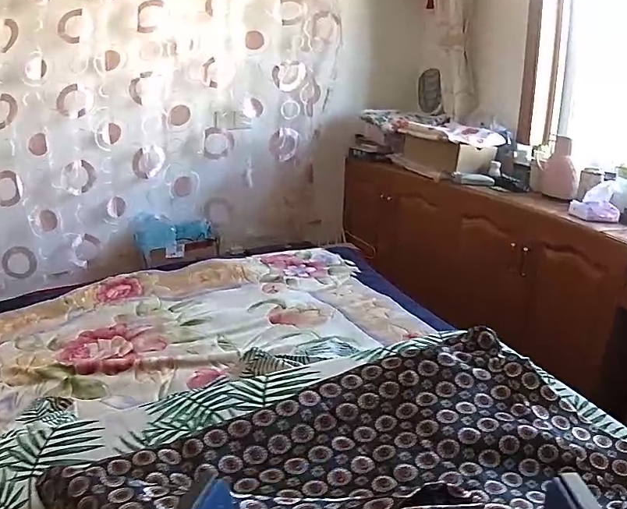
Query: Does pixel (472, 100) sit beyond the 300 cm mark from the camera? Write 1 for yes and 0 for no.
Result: 0
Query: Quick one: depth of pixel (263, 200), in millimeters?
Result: Around 2209 mm.
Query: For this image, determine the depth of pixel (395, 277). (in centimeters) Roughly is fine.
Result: 211 cm from the camera.
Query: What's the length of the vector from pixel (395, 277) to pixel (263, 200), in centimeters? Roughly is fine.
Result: About 69 cm apart.
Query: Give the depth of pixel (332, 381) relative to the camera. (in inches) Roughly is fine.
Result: Roughly 15 in from the viewpoint.
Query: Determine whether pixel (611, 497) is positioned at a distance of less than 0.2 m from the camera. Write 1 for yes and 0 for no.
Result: 0
